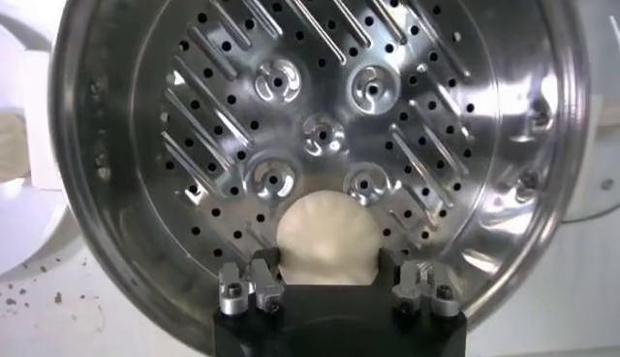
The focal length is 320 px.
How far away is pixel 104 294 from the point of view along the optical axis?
15.84 inches

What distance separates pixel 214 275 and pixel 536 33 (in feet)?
0.895

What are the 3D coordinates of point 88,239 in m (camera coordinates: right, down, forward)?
(-0.126, 0.033, 0.176)

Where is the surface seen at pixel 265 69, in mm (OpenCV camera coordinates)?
(-35, -80, 230)

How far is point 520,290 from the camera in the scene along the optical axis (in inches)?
17.64

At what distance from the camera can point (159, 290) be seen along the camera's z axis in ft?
0.631

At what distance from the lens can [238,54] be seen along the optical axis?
0.748 ft

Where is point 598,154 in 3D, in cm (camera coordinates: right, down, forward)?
(37.8, -3.3, 41.8)

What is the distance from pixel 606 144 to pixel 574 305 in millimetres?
234

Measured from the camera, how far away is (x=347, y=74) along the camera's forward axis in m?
0.235

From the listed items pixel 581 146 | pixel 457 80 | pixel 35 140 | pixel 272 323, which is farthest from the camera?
pixel 35 140

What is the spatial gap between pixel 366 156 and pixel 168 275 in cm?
16.4

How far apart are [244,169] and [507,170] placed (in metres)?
0.197

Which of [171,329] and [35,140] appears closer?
[171,329]

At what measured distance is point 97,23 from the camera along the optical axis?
0.549 feet

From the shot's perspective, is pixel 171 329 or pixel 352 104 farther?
pixel 352 104

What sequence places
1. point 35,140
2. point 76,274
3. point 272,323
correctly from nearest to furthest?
1. point 272,323
2. point 35,140
3. point 76,274

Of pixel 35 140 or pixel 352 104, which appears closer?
pixel 352 104

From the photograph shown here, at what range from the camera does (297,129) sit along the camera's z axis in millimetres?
239

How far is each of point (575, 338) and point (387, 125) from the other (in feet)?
1.605

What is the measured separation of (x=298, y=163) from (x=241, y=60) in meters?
0.085

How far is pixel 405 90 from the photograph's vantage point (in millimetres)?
241

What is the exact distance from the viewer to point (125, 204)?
204mm
